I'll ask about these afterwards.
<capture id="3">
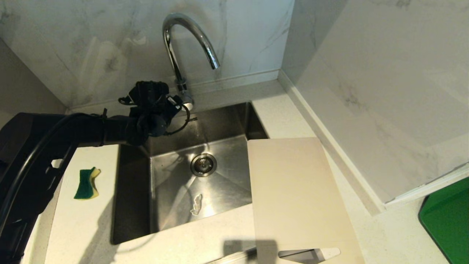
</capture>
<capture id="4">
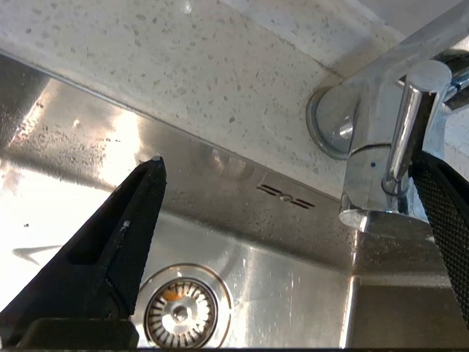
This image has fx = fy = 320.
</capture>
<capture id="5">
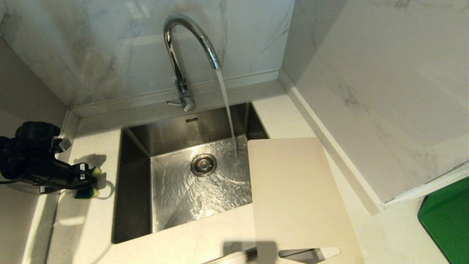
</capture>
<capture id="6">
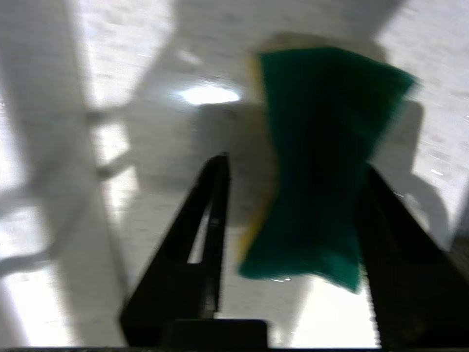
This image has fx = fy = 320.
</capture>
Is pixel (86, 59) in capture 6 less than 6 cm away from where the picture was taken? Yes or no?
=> no
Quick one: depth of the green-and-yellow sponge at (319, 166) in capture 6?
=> Looks like 10.4 cm.
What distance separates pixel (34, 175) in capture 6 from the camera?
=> The depth is 11.7 cm.
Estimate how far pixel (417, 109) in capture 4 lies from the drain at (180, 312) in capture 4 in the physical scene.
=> roughly 36.6 cm
